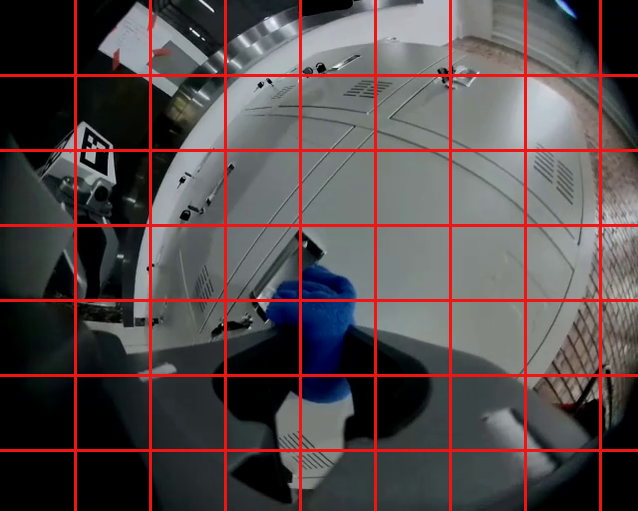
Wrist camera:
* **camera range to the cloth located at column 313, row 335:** 0.082 m
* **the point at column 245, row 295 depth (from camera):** 0.173 m
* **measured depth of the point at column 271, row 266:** 0.163 m
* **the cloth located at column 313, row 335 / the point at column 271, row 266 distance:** 0.101 m
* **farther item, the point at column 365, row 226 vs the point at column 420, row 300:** the point at column 365, row 226
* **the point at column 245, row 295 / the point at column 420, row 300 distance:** 0.184 m
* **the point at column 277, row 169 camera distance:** 0.198 m
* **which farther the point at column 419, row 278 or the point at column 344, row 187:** the point at column 344, row 187
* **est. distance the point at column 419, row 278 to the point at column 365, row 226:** 0.061 m
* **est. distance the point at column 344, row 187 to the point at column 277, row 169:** 0.116 m
